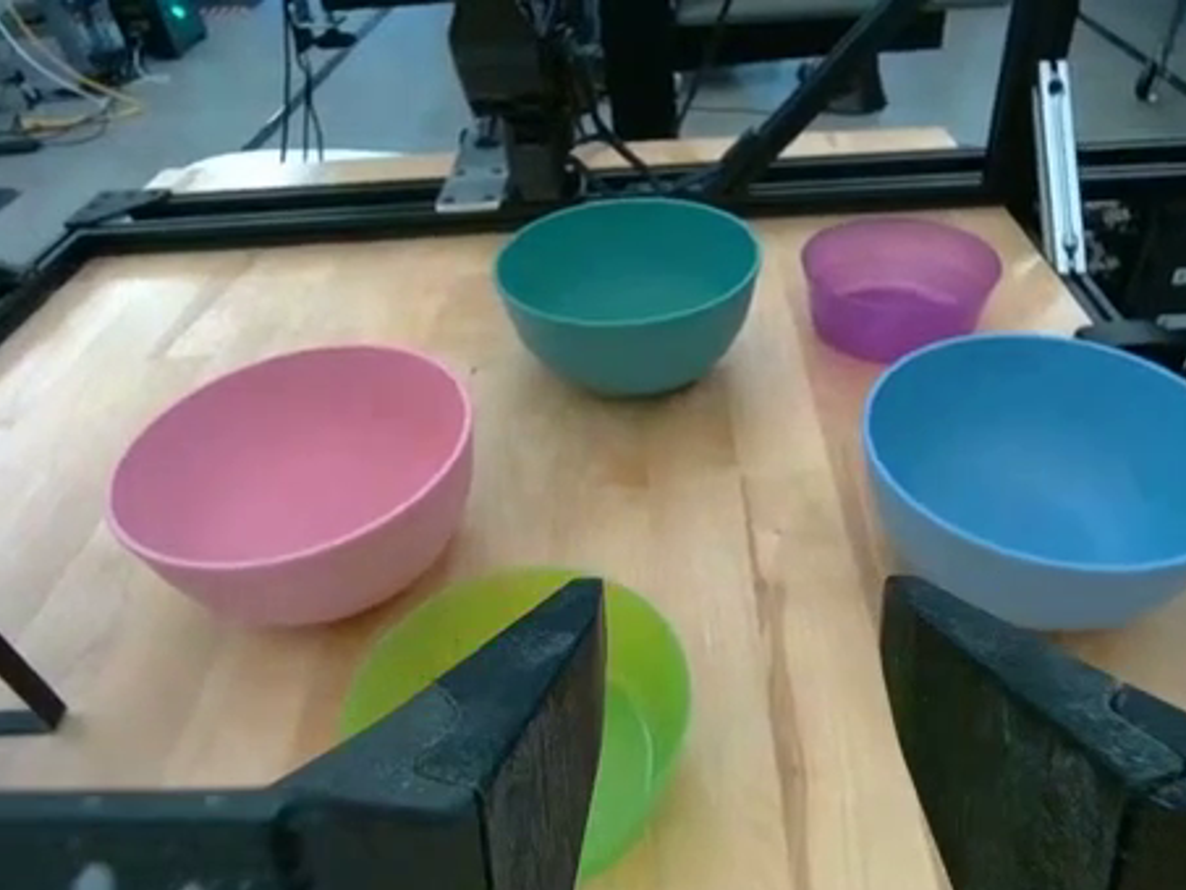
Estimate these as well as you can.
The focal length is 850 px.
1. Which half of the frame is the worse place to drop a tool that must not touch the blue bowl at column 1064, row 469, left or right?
right
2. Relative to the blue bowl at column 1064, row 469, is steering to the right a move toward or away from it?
toward
